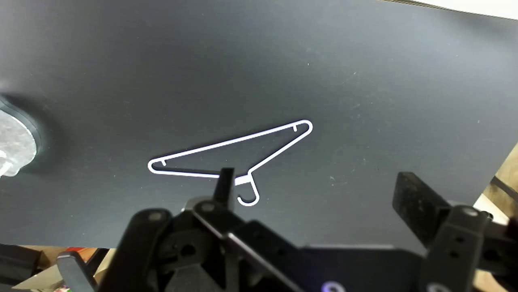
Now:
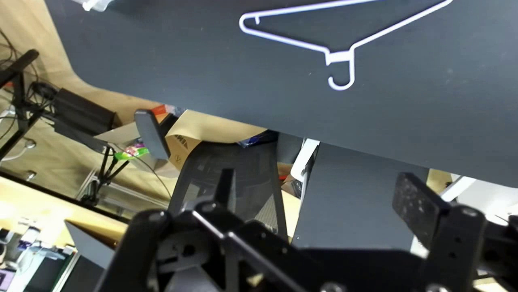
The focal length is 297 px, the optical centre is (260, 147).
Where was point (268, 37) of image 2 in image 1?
[176, 174]
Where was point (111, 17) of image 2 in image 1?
[24, 178]
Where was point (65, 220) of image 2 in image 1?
out of view
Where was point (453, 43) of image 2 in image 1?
[325, 157]
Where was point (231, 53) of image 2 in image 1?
[145, 191]
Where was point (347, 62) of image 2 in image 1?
[249, 183]
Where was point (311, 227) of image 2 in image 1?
out of view
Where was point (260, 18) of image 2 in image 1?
[166, 160]
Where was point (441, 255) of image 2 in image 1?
on the gripper
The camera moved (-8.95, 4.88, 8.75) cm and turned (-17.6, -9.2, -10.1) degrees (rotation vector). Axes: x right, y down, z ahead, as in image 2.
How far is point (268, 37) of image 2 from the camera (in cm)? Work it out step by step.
Same point in image 1: (176, 174)
Lens distortion: small
Without the rotation = (176, 174) rotated by (17.6, 9.2, 10.1) degrees = (229, 71)
Parallax in x = 229 - 268 = -39 px
Pixels from centre = 229 - 260 = -31 px
Depth = (focal length * move right - pixels from centre * move ahead) / parallax = (297 * (-8.95) - (-31) * 8.75) / (-39) = (-2658.15 - (-271.25)) / (-39) = -2386.9 / (-39) = 61.2 cm
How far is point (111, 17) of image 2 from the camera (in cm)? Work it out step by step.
Same point in image 1: (24, 178)
Lens distortion: small
Without the rotation = (24, 178) rotated by (17.6, 9.2, 10.1) degrees = (93, 52)
Parallax in y = 52 - 17 = 35 px
Pixels from centre = 52 - 147 = -95 px
Depth = (focal length * move down - pixels from centre * move ahead) / parallax = (297 * 4.88 - (-95) * 8.75) / 35 = (1449.36 - (-831.25)) / 35 = 2280.61 / 35 = 65.2 cm
